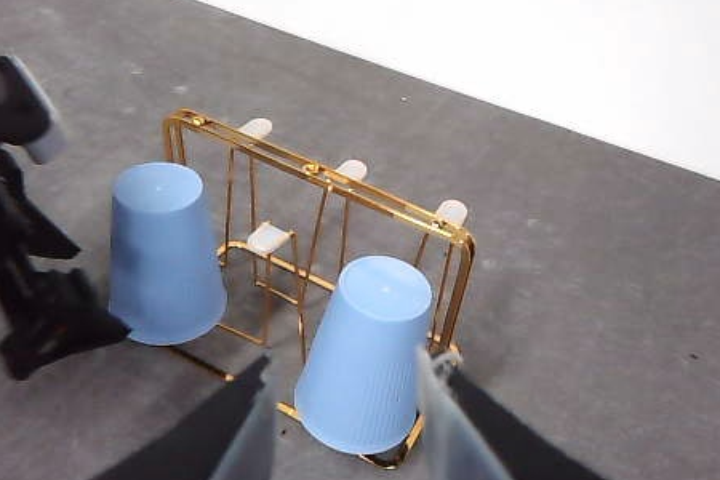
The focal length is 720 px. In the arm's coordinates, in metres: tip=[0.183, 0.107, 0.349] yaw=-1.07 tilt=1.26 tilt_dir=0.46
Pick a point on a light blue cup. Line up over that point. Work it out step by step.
Light blue cup: pixel (168, 295)
Spot straight below the gripper: below the picture
Gap right in the picture ~ -0.093 m
Gap up in the picture ~ 0.250 m
Picture right, in the arm's axes = (cos(yaw), sin(yaw)) = (cos(-1.07), sin(-1.07)) = (0.480, -0.877)
Picture up, in the arm's axes = (-sin(yaw), cos(yaw)) = (0.877, 0.480)
Move = gap right * picture right + gap up * picture up = -0.093 * (0.480, -0.877) + 0.250 * (0.877, 0.480) = (0.175, 0.202) m
New position = tip + move = (0.183, 0.107) + (0.175, 0.202) = (0.358, 0.309) m
Length of the move = sqrt(0.175**2 + 0.202**2) = 0.267 m
Already lined up (within 0.02 m)? 0.267 >= 0.02, so no
